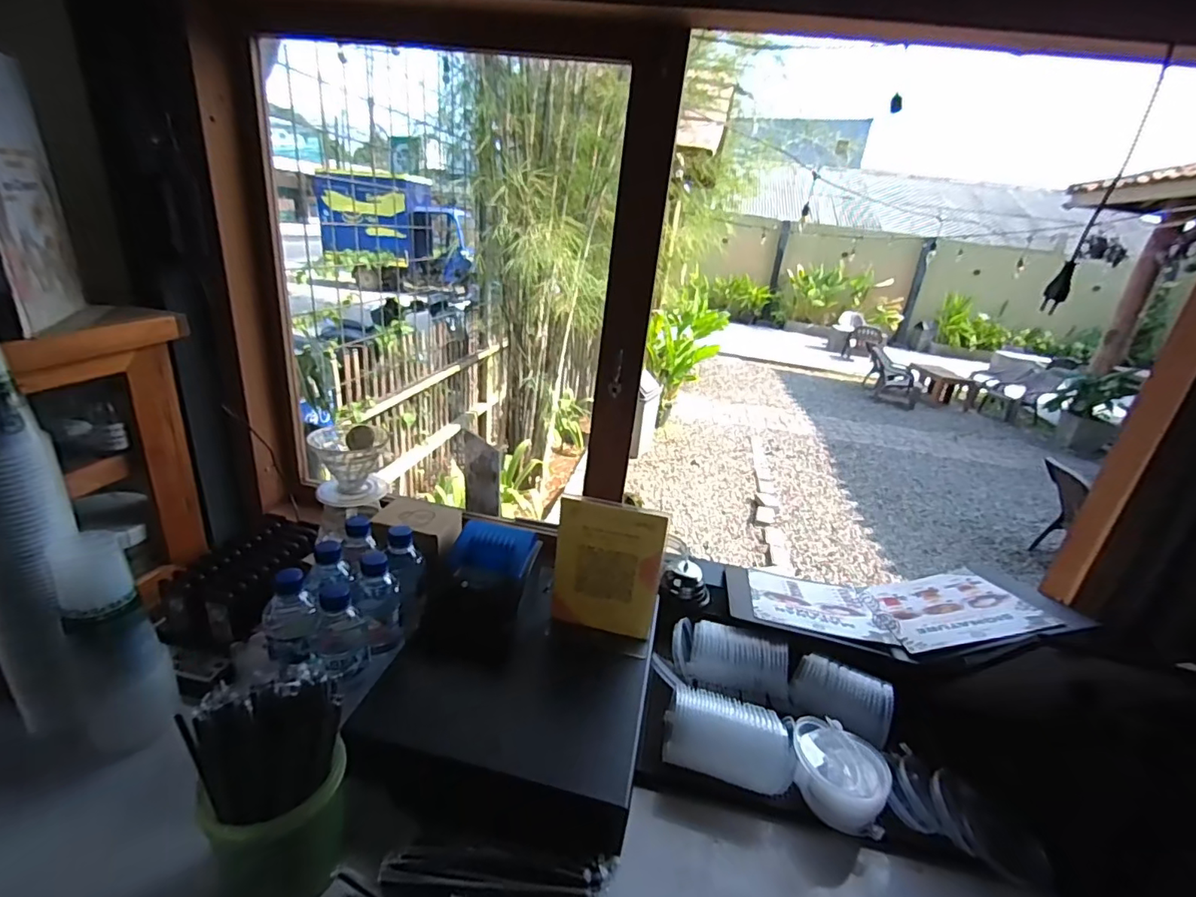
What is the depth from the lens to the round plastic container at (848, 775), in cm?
64.2
